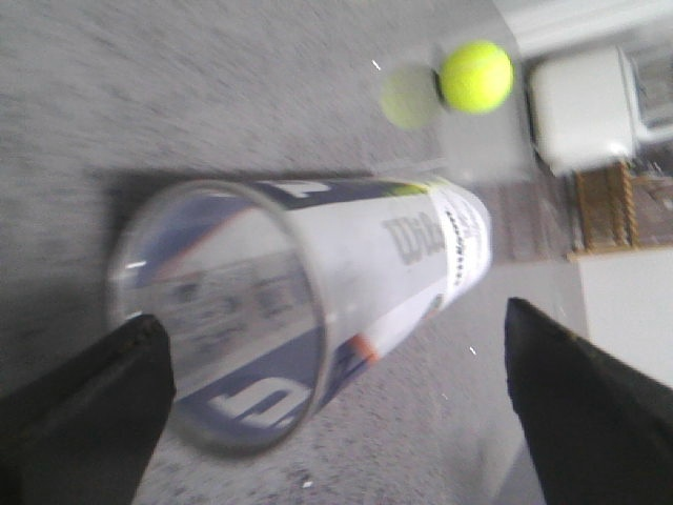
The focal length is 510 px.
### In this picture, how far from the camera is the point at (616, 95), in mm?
Somewhere near 1060 mm.

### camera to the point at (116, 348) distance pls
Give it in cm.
Looks like 8.8 cm.

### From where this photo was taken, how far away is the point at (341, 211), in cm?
The camera is 14.5 cm from the point at (341, 211).

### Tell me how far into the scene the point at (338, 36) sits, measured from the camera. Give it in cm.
31.7 cm, roughly.

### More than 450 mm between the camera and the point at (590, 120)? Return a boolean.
true

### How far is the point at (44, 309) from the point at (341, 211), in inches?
Approximately 3.3 in.

